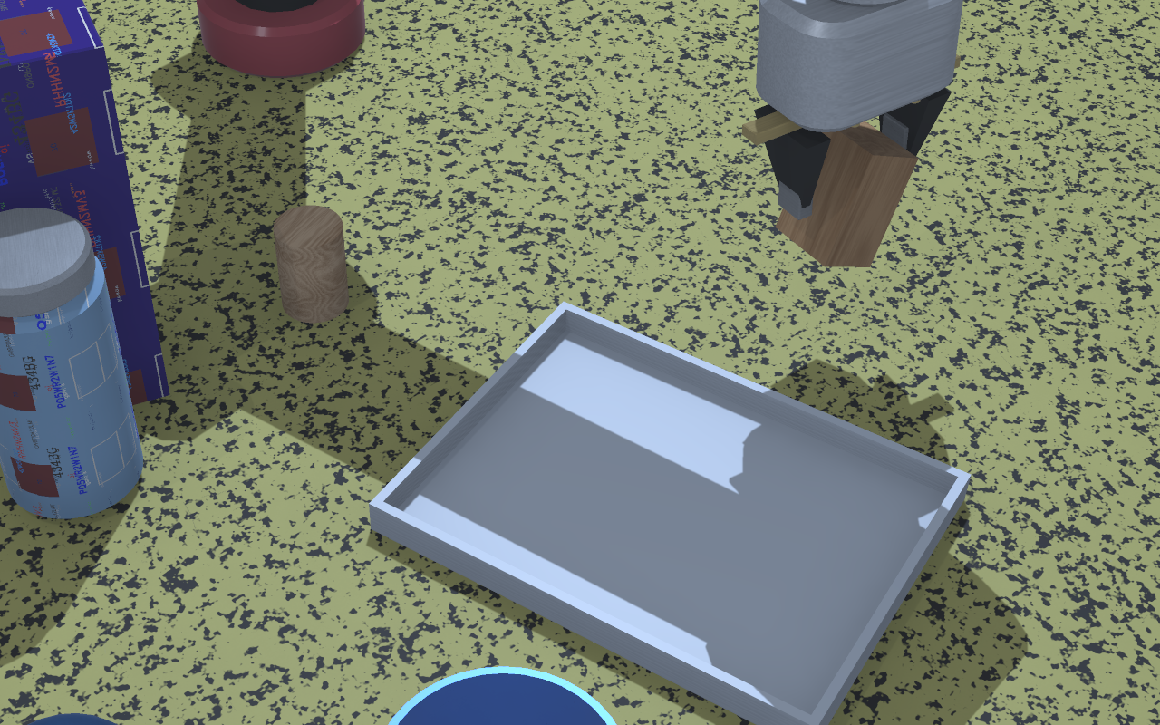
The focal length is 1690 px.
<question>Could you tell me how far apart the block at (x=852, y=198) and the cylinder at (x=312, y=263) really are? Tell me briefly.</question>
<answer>That's roughly 26.3 centimetres.</answer>
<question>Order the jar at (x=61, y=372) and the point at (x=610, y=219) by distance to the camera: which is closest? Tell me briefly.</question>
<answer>The nearer one is the jar at (x=61, y=372).</answer>
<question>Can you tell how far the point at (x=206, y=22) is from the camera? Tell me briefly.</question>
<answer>100.6 centimetres from the camera.</answer>
